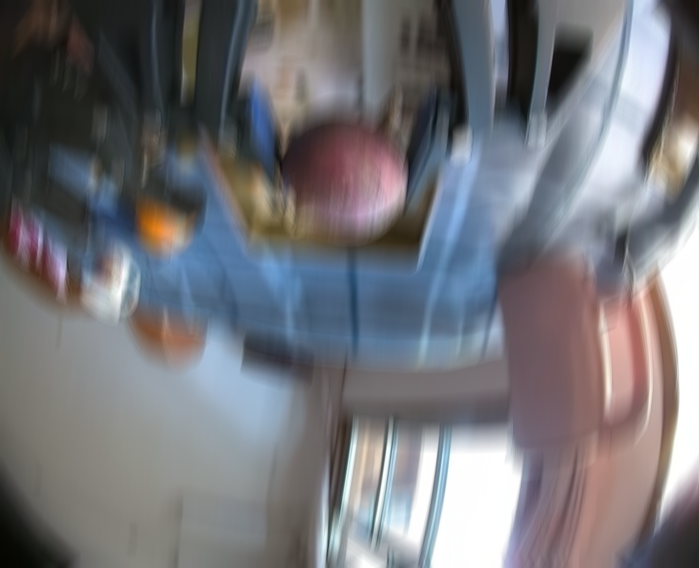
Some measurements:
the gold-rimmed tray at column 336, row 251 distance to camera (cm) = 22.5
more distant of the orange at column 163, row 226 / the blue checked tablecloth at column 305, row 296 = blue checked tablecloth
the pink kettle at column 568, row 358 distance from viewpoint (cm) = 19.2
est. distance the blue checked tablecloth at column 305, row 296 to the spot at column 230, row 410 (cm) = 235.2
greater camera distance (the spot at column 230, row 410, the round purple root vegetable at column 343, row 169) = spot at column 230, row 410
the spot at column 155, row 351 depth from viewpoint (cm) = 124.9
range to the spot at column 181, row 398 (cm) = 189.8
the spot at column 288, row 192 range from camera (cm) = 9.3
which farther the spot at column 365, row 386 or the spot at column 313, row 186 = spot at column 365, row 386
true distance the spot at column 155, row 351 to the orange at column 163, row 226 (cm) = 164.3
